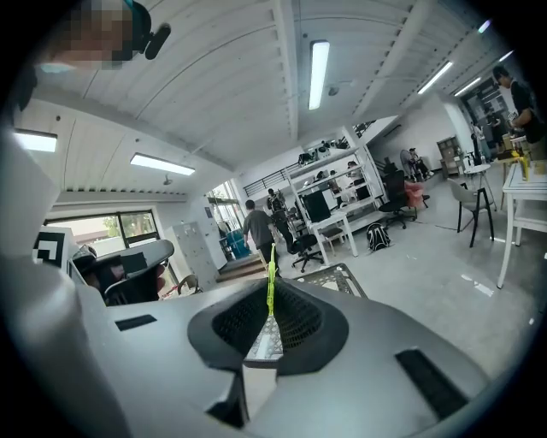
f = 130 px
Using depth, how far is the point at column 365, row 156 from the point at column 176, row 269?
5.57 m.

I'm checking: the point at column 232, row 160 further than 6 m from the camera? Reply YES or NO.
NO.

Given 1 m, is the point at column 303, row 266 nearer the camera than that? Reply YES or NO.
NO.

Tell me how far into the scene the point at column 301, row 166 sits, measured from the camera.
2.93 m.

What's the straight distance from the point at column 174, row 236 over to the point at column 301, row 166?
3.43 m.

